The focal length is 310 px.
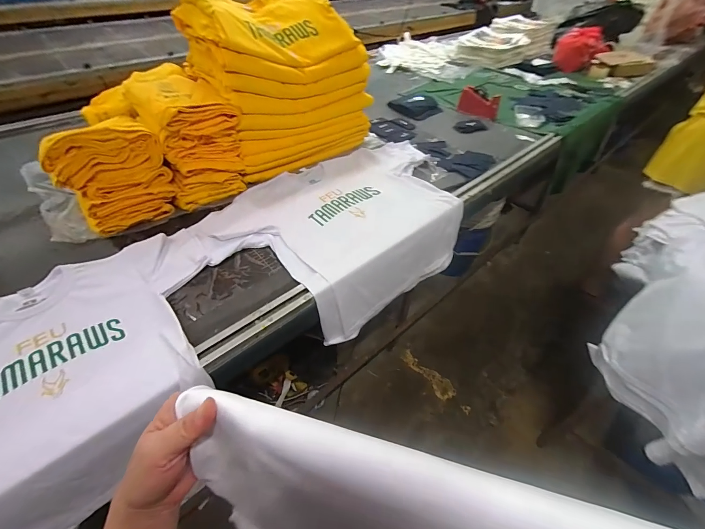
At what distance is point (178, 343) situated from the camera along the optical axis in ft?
2.057

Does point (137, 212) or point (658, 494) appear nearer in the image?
point (137, 212)

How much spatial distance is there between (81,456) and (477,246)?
1.677 m

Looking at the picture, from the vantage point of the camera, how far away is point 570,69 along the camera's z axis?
207.3 centimetres

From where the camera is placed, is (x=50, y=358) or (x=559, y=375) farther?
(x=559, y=375)

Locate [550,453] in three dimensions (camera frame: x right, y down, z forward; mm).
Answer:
(797, 760, 1256)

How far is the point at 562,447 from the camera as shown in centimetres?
123.7

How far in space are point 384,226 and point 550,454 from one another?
1170 millimetres

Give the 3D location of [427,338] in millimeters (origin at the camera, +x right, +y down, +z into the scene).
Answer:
(379, 375, 1578)

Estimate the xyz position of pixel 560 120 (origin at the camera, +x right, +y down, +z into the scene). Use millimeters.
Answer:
(988, -682, 1476)

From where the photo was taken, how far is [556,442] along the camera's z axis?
49.22 inches

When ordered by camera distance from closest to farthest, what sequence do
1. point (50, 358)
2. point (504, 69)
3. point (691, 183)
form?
point (50, 358) < point (691, 183) < point (504, 69)

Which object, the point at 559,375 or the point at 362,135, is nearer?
the point at 362,135

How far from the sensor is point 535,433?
1.336 metres

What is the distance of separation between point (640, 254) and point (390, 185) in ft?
2.686

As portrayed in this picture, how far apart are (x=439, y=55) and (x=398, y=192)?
176.5 centimetres

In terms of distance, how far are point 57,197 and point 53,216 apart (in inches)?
6.55

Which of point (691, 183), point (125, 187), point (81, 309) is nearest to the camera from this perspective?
point (81, 309)

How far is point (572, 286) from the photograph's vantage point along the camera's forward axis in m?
1.806

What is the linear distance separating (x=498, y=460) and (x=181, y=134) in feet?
5.461

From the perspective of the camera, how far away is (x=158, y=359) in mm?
655

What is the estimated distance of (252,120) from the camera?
963 mm

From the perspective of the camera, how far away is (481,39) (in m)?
2.219
